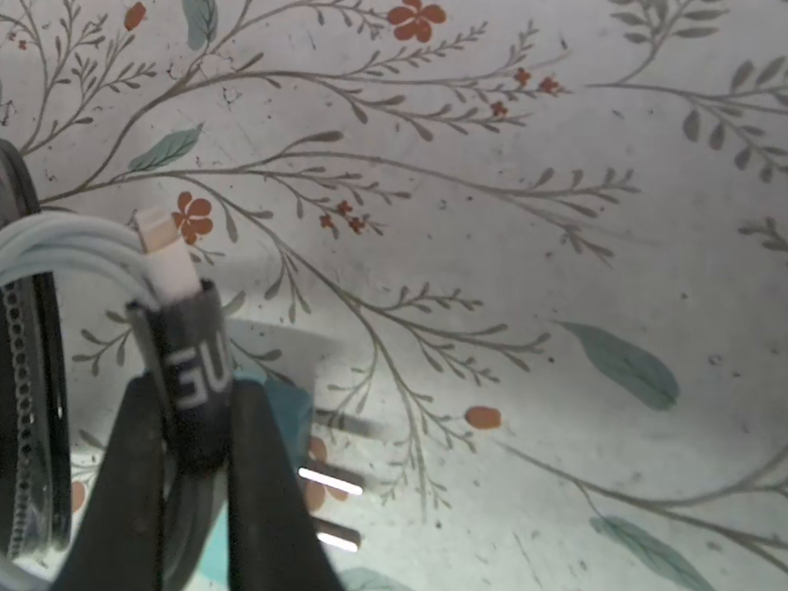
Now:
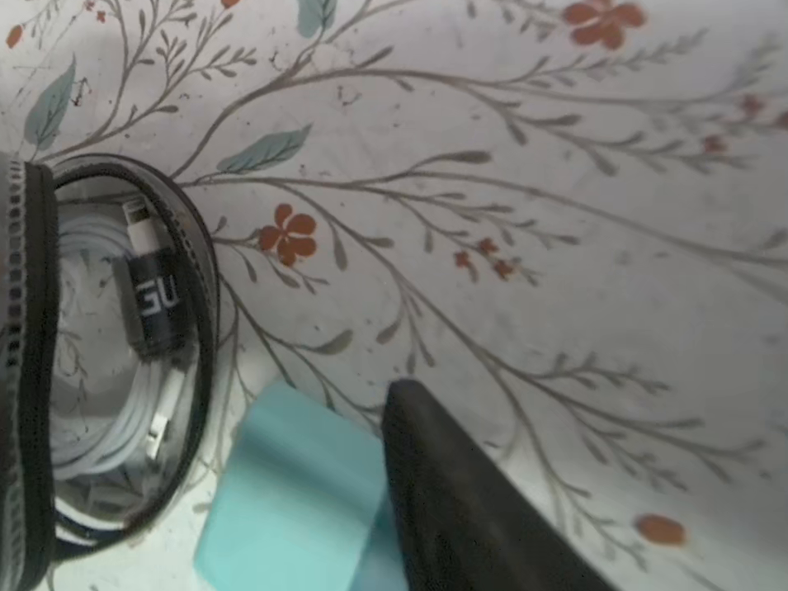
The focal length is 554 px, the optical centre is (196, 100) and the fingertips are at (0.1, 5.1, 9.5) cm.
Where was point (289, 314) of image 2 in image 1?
[194, 284]
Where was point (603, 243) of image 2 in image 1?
[427, 195]
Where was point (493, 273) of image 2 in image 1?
[350, 229]
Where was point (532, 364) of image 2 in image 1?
[383, 299]
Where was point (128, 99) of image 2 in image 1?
[49, 115]
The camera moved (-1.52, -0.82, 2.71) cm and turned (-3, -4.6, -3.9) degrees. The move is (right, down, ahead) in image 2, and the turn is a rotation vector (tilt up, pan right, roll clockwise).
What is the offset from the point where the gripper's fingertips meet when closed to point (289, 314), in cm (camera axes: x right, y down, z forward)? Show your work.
In image 1: (194, 284)
Lens distortion: small
With the camera's turn undone = (194, 284) rotated by (3, 4.6, 3.9) degrees = (227, 254)
Disparity in x = 227 − 289 = -62 px
Pixels from centre = 227 − 196 = 31 px
Depth = (focal length × move right − pixels from centre × move ahead) / disparity = (554 × (-1.52) − 31 × 2.71) / (-62) = (-842.08 − 84.01) / (-62) = -926.09 / (-62) = 14.9 cm
Right of the camera ≈ 2.5 cm
Down from the camera ≈ 5.4 cm
From the fingertips = (right, down, depth) − fingertips = (2.5, 5.4, 14.9) − (0.1, 5.1, 9.5) = (2.4, 0.3, 5.4) cm
Between the fingers? no
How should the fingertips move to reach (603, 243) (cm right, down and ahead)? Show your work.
In image 1: (427, 195)
Lens distortion: small
With the camera's turn undone = (427, 195) rotated by (3, 4.6, 3.9) degrees = (473, 186)
Disparity in x = 473 − 603 = -130 px
Pixels from centre = 473 − 196 = 277 px
Depth = (focal length × move right − pixels from centre × move ahead) / disparity = (554 × (-1.52) − 277 × 2.71) / (-130) = (-842.08 − 750.67) / (-130) = -1592.75 / (-130) = 12.3 cm
Right of the camera ≈ 9.1 cm
Down from the camera ≈ 3.0 cm
From the fingertips = (right, down, depth) − fingertips = (9.1, 3.0, 12.3) − (0.1, 5.1, 9.5) = (9.0, -2.1, 2.8) cm
Between the fingers? no
